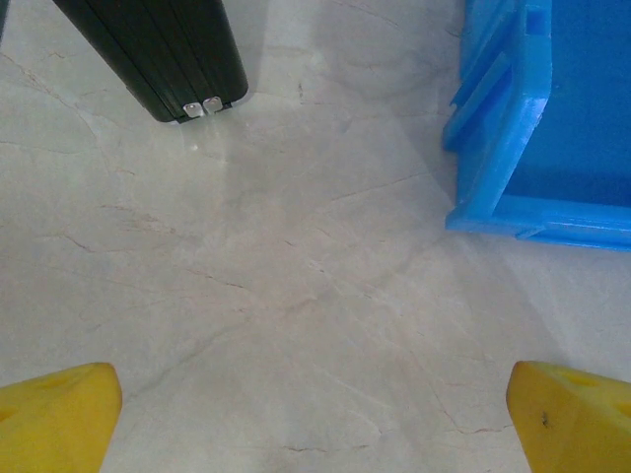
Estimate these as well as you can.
Query: Teleop check — nudging the hand 70 millimeters forward, would it still be short of the blue tray at pixel (555, 169)?
A. No B. Yes
Result: B
Query: The blue tray at pixel (555, 169) sits on which side of the fingers, left or right?
A. left B. right
Result: B
